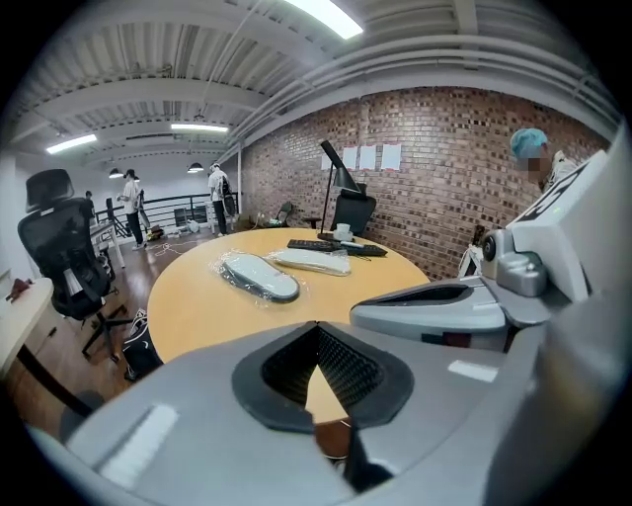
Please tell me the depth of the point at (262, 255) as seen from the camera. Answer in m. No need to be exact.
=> 0.57 m.
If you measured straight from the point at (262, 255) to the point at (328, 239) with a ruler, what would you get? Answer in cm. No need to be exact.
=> 37 cm.
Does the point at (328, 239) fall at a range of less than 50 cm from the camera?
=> Nope.
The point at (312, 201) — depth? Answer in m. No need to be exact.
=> 2.41 m.
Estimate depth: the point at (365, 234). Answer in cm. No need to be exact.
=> 189 cm.
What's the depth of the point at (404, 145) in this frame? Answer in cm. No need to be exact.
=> 128 cm.
